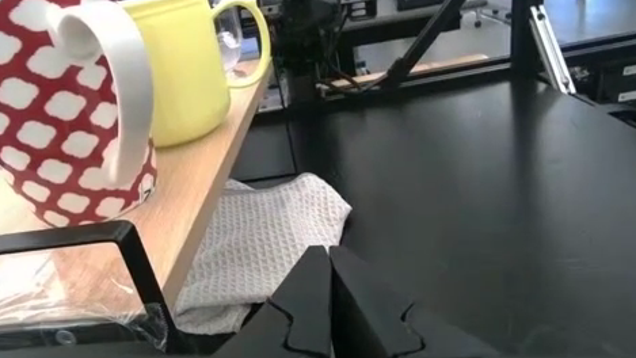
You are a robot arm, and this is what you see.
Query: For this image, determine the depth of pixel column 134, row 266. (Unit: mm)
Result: ~133 millimetres.
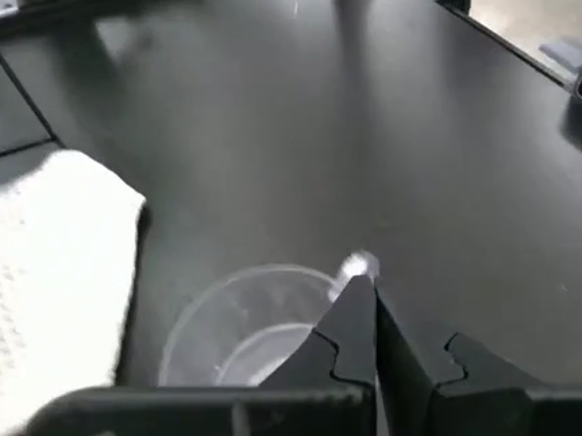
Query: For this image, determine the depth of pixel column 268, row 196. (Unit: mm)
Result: ~297 millimetres.
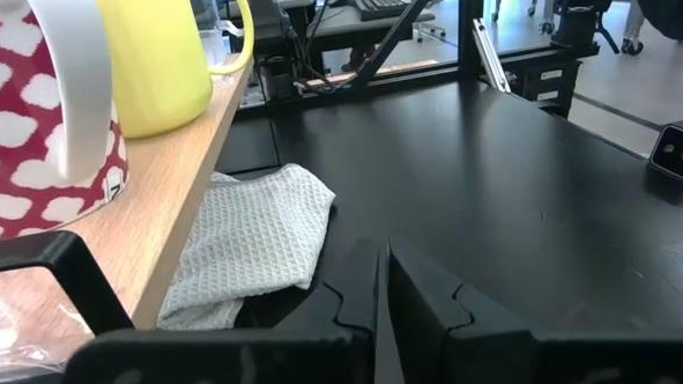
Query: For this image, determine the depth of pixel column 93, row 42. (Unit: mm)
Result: ~110 millimetres.
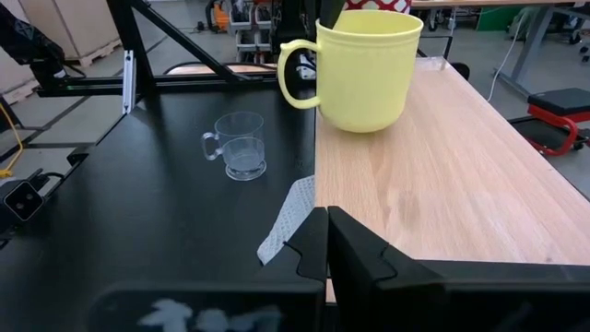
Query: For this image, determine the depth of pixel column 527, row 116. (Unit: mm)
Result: ~2299 millimetres.
